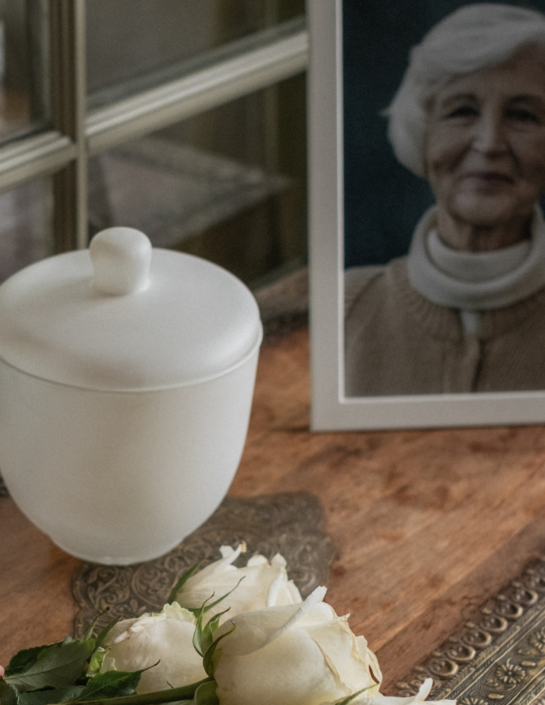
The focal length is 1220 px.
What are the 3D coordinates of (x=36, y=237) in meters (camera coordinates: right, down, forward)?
(-0.18, -0.09, 0.96)

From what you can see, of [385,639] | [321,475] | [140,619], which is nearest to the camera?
[140,619]

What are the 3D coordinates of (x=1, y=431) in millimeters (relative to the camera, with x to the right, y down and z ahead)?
(-167, 48, 742)

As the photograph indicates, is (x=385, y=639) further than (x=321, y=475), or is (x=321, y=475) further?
(x=321, y=475)

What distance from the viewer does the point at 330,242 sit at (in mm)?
939

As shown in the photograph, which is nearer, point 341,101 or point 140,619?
point 140,619

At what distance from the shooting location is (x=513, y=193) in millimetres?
944

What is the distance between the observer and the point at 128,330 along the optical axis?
70cm

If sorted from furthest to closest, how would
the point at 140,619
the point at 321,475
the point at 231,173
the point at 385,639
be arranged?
the point at 231,173, the point at 321,475, the point at 385,639, the point at 140,619

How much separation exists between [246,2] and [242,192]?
173 millimetres

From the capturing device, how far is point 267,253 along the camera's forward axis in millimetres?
1223

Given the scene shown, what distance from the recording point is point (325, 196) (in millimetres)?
933

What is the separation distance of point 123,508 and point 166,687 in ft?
0.54

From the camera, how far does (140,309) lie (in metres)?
0.71

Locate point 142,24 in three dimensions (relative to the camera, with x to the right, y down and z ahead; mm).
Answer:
(-110, -275, 1045)

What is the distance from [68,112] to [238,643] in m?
0.53

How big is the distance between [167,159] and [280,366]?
0.21m

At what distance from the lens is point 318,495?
0.88 metres

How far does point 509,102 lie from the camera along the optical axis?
929 millimetres

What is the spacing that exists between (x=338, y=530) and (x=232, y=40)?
0.51m

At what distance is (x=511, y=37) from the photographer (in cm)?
93

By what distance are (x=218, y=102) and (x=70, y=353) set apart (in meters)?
0.48

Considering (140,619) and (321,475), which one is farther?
(321,475)
